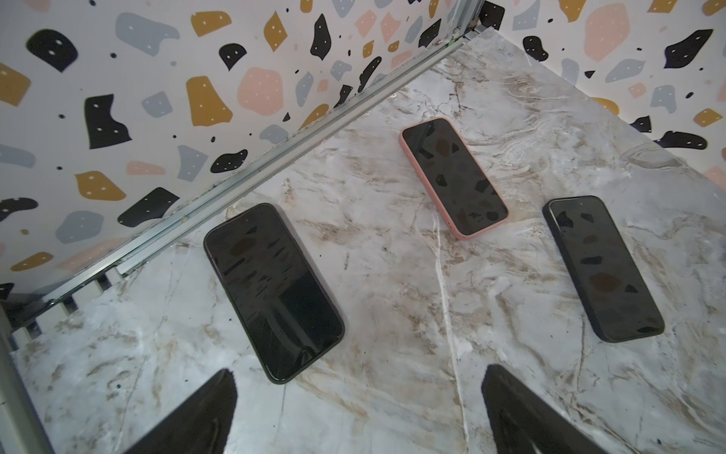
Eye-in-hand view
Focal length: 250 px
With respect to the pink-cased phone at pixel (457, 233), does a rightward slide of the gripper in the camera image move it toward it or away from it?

Toward it

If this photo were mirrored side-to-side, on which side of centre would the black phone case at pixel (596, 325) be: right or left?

Left

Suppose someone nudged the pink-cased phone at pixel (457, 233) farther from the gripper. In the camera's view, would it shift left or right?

Right

